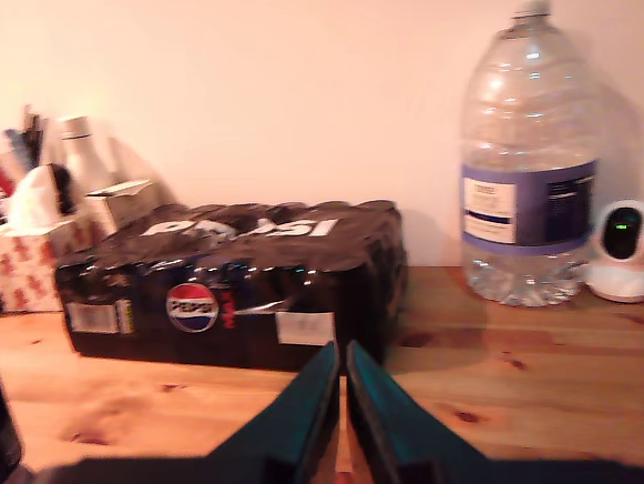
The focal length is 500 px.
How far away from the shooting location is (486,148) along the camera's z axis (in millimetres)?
573

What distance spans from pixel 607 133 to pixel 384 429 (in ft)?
2.162

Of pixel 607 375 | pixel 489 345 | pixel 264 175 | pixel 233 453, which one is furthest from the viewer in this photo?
pixel 264 175

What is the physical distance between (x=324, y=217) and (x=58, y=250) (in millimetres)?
387

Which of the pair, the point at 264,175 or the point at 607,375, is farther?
the point at 264,175

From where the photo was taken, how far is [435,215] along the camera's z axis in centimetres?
73.1

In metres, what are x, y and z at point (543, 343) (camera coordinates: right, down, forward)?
(0.239, 0.109, 0.535)

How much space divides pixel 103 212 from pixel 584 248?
669mm

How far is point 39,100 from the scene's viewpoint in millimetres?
831

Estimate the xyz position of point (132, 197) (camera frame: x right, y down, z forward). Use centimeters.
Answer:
(-29.6, -7.0, 79.5)

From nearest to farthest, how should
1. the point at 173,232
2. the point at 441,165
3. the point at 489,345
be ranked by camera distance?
the point at 489,345 < the point at 173,232 < the point at 441,165

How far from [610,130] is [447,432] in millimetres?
656

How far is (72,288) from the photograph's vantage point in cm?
58.9

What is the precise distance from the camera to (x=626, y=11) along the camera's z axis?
1.885ft

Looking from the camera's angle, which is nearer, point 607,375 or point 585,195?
point 607,375

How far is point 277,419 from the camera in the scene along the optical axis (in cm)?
9.0

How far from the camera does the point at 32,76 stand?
0.819m

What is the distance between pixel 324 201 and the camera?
771 mm

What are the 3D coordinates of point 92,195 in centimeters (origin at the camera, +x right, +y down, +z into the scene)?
(-34.7, -6.9, 77.4)

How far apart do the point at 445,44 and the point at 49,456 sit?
626mm

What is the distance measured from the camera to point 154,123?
800mm

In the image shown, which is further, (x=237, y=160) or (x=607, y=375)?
(x=237, y=160)

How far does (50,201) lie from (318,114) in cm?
41.8
